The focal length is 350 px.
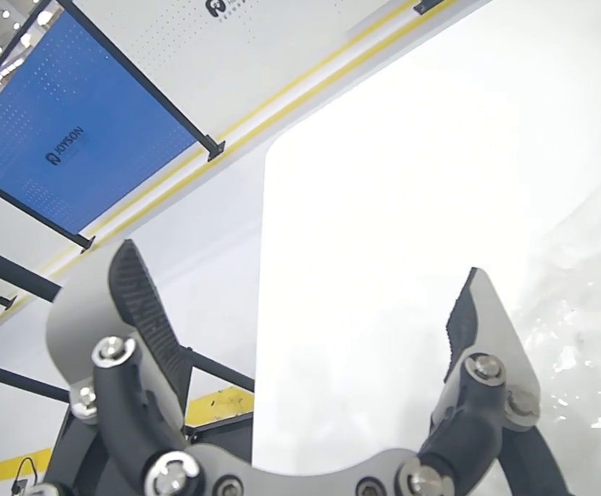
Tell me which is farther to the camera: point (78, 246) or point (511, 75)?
point (78, 246)

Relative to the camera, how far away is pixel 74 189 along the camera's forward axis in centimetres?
229.6

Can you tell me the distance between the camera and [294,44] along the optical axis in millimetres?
1878

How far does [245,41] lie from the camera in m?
1.835

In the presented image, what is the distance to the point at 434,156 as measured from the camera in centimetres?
24.0

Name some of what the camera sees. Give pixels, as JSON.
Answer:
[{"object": "crinkled clear strip", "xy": [579, 332]}]

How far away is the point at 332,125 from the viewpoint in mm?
342

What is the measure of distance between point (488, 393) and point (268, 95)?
2.223m

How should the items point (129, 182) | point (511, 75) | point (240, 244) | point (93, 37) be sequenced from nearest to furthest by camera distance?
point (511, 75)
point (240, 244)
point (93, 37)
point (129, 182)

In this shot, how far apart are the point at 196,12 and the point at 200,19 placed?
37 millimetres

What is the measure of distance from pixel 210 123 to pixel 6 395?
6.750ft

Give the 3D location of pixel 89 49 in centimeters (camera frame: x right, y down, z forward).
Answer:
(-110.7, -103.8, 173.6)

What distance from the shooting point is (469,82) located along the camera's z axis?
0.263 meters

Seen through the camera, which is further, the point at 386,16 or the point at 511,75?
the point at 386,16

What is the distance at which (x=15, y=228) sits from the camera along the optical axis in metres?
2.490

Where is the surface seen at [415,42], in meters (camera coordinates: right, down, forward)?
(0.528, -0.948, 1.568)

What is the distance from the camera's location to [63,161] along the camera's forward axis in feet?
7.048

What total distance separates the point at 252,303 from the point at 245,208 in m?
0.548
